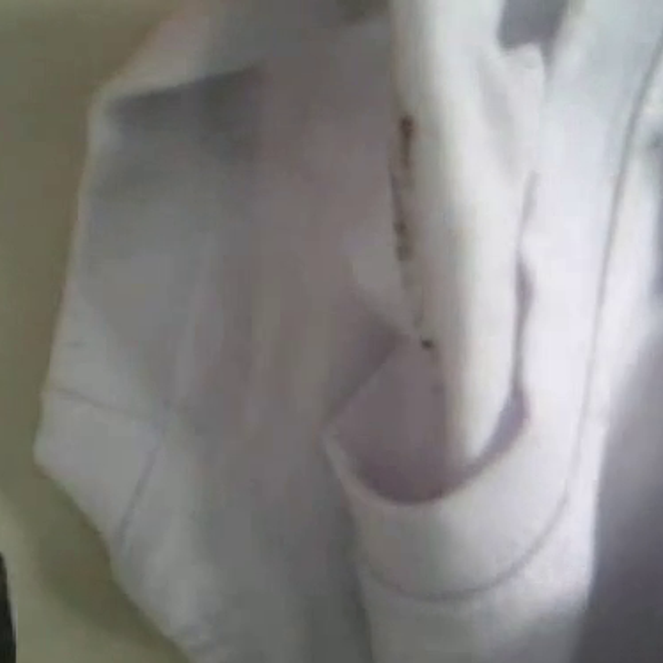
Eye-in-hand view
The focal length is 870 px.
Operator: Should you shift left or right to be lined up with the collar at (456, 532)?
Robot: right
